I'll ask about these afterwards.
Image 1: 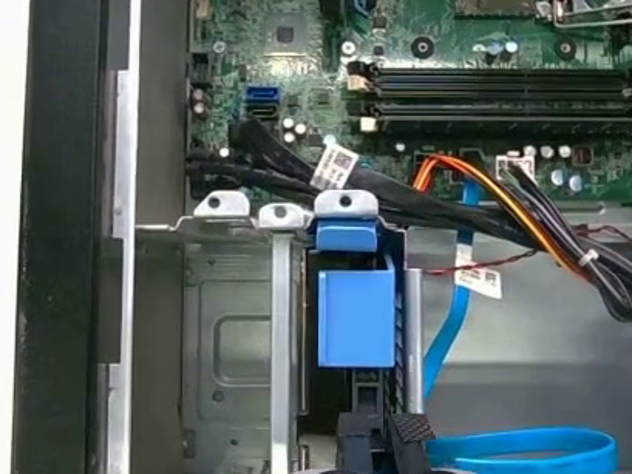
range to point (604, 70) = 30.2 cm
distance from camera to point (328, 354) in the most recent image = 16.7 cm
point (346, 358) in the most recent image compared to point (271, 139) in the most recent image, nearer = point (346, 358) in the most recent image
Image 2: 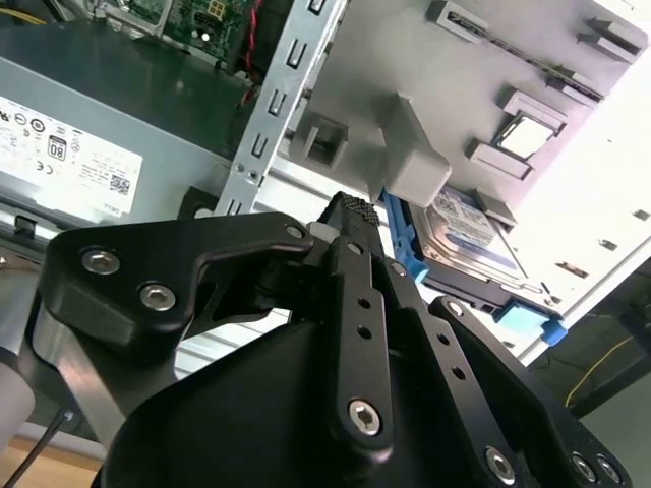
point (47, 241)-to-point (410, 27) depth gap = 7.8 cm
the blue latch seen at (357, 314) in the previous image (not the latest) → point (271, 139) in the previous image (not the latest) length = 11.0 cm
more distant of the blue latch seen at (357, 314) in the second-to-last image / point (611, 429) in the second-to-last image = point (611, 429) in the second-to-last image
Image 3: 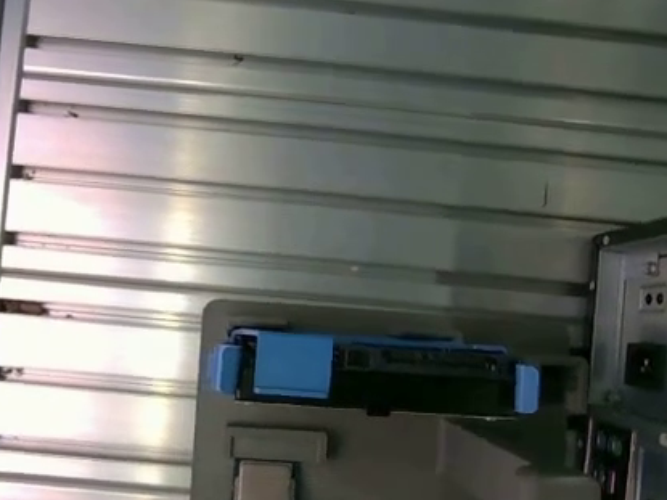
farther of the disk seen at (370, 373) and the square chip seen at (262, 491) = the square chip
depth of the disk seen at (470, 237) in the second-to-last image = 28.9 cm
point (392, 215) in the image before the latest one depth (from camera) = 30.0 cm
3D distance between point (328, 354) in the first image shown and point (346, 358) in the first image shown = 0.5 cm
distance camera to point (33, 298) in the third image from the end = 15.4 cm
